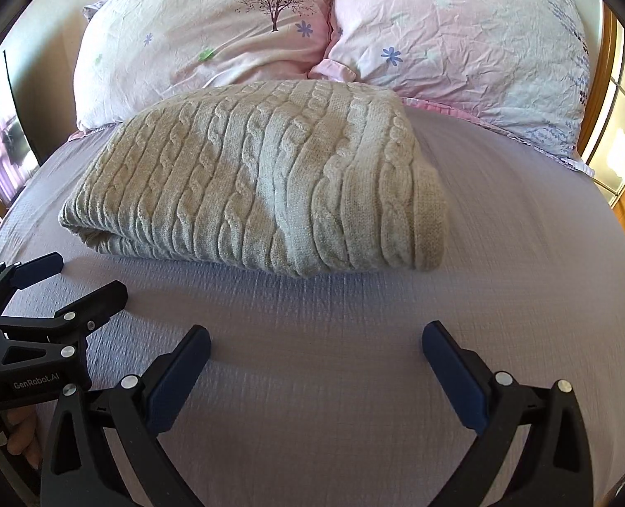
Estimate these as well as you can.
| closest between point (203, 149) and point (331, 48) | point (203, 149) |
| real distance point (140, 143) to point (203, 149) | 3.8 cm |
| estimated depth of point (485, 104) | 23.8 cm |
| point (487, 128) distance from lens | 26.0 cm |
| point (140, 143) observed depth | 9.2 cm |
